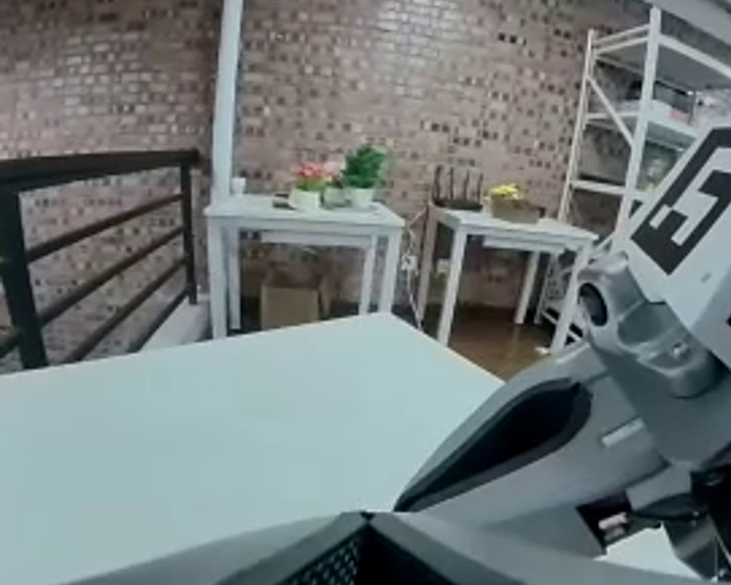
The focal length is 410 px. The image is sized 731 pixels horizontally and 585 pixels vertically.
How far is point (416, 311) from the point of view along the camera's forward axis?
2621 mm

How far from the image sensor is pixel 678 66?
6.348 feet

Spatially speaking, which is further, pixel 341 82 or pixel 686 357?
pixel 341 82

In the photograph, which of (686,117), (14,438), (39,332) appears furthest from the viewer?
(686,117)

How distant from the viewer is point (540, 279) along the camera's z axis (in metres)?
2.759

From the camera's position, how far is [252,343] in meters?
0.498

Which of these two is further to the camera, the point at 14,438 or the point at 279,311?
the point at 279,311

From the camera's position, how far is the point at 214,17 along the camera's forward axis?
2005 millimetres

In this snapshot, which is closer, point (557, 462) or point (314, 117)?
point (557, 462)

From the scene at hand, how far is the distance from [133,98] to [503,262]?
99.76 inches

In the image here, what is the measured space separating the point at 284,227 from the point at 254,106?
41.29 inches

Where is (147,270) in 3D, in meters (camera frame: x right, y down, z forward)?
(-1.386, -0.150, 2.421)

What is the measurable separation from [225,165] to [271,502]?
2150 mm

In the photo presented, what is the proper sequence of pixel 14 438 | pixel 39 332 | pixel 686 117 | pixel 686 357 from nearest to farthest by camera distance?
pixel 686 357
pixel 14 438
pixel 39 332
pixel 686 117

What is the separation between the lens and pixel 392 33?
7.052 ft

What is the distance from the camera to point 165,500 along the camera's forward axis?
0.843ft

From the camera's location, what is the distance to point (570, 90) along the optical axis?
235.3 cm

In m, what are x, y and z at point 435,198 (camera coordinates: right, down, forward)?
(0.425, -0.579, 2.439)

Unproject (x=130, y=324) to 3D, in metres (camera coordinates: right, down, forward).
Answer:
(-1.524, 0.195, 2.437)

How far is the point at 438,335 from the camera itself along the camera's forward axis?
2.197 metres

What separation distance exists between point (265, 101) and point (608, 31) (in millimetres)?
2277

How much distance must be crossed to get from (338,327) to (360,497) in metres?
0.308

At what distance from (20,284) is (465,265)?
2.393 meters
